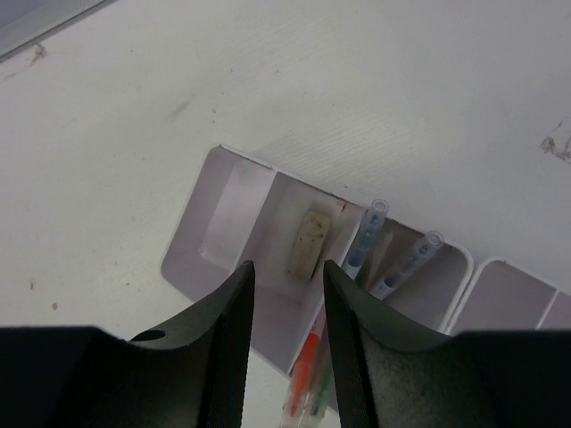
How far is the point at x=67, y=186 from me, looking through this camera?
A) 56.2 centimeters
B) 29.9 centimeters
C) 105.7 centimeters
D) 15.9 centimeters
B
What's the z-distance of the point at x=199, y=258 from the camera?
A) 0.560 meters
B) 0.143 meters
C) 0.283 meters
C
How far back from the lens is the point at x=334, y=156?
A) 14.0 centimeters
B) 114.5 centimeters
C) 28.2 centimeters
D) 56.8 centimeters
C
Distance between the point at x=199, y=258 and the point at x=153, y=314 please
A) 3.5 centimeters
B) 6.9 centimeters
B
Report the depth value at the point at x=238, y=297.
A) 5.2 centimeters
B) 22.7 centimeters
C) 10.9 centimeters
C
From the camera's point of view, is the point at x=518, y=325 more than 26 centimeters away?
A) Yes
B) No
B
